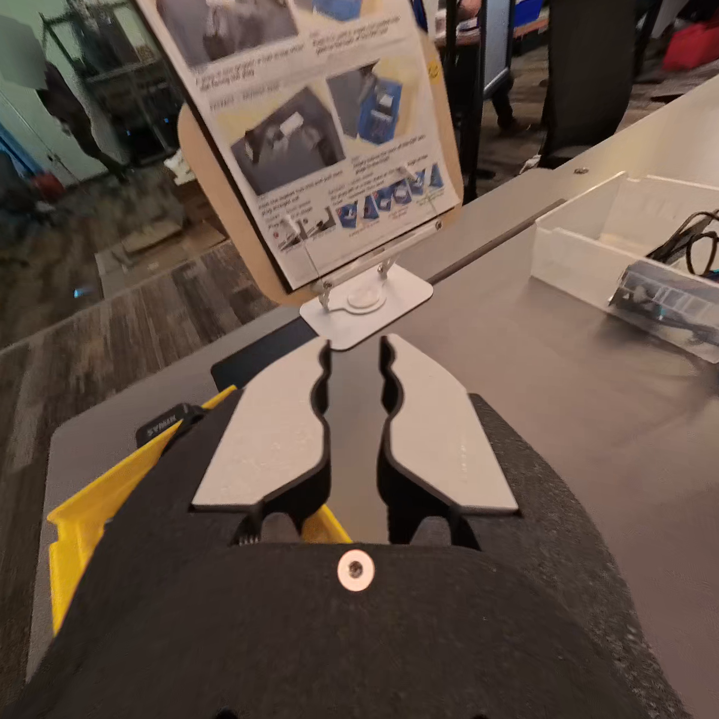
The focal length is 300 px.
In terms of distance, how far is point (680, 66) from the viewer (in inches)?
118.64

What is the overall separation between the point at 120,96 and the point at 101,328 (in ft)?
16.67

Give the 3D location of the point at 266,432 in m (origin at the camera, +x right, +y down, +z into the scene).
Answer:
(-0.024, 0.019, 0.079)

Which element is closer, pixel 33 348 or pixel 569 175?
pixel 569 175

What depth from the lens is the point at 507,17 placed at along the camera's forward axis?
0.80 metres

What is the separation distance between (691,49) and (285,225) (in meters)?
4.97

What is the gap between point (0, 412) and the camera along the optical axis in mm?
1730

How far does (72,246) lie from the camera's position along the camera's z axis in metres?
3.33

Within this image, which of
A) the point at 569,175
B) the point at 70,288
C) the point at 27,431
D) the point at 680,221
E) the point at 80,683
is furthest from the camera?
the point at 70,288

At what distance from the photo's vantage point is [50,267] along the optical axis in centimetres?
306.1

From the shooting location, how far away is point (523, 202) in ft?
2.31

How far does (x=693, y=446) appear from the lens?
0.32 metres

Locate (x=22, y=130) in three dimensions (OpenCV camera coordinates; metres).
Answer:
(-5.186, -3.528, 4.640)

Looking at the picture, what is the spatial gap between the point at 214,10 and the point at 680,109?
1.36 m

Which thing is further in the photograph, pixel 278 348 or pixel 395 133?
pixel 278 348

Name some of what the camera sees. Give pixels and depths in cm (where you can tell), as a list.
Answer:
- grey table (545, 447)
- yellow bin (97, 506): 31.7 cm
- clear bin (576, 249)
- wooden board (448, 127): 41.9 cm

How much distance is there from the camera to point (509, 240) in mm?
617

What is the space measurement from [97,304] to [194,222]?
3.967ft
